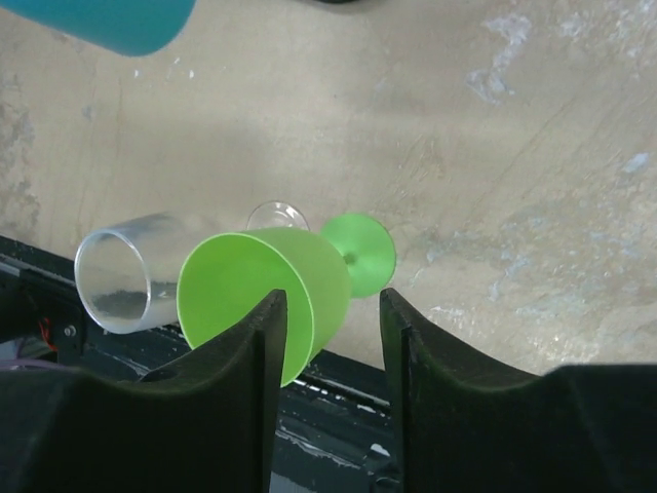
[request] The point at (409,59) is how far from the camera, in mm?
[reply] 309 millimeters.
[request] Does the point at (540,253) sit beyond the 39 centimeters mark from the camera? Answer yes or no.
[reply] No.
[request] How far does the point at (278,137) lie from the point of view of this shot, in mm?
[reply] 362 millimeters.
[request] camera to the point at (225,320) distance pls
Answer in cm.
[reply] 23.7 centimeters.
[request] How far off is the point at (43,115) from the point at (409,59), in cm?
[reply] 43.7 centimeters.
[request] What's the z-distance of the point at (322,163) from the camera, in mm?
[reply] 351 millimeters.
